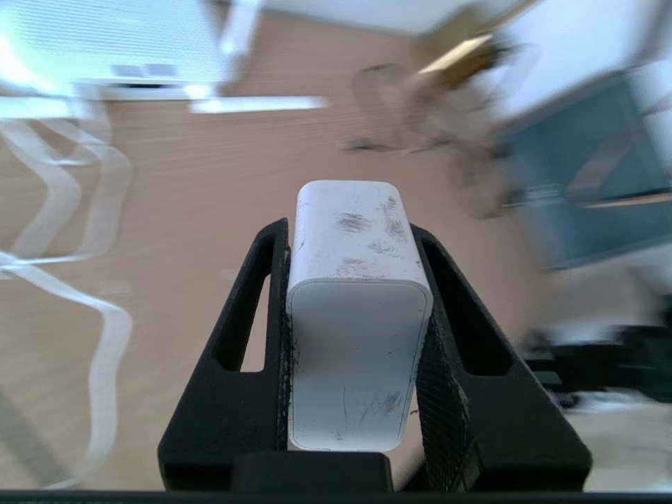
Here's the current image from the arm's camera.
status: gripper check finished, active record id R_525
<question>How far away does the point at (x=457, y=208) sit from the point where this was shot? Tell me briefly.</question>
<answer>Somewhere near 736 mm.</answer>
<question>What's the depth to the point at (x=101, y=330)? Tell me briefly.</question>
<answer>Close to 320 mm.</answer>
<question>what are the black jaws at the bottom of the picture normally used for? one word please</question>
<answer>gripping</answer>
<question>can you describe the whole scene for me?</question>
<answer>a wrist or hand-held camera looks past black gripper parts over a blurry light brown surface. there's a pale device at the top left with a white ribbon-like strip trailing below it, and a bluish-grey object off to the right. most of the background is out of focus.</answer>
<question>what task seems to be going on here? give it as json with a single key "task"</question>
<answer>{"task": "holding a scuffed white block-shaped object in a gripper above a table"}</answer>
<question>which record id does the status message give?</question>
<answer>the active record id is R_525.</answer>
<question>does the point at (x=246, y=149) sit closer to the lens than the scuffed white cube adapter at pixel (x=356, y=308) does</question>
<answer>No</answer>
